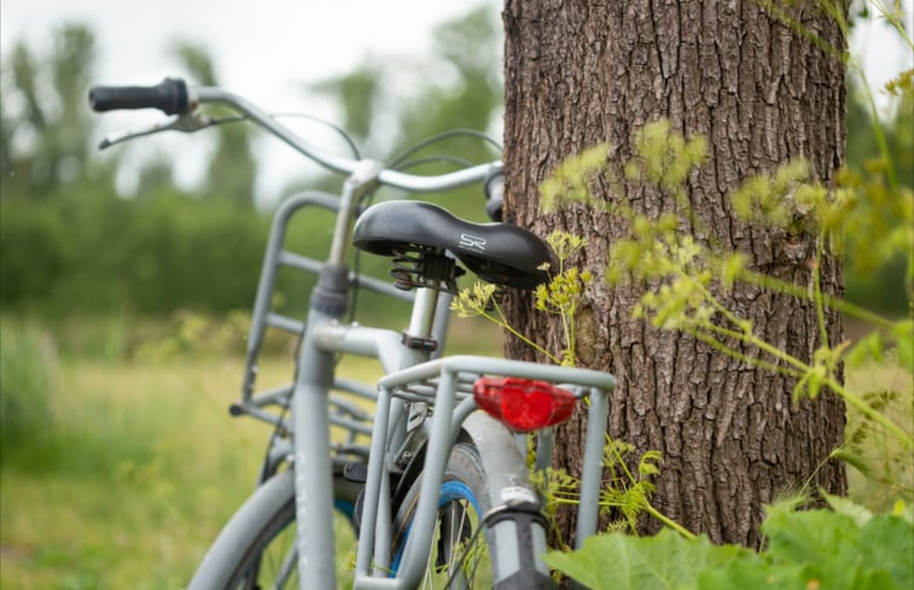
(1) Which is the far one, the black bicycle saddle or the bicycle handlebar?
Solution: the bicycle handlebar
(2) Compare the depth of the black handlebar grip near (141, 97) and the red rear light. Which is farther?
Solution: the black handlebar grip
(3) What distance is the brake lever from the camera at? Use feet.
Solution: 5.8 ft
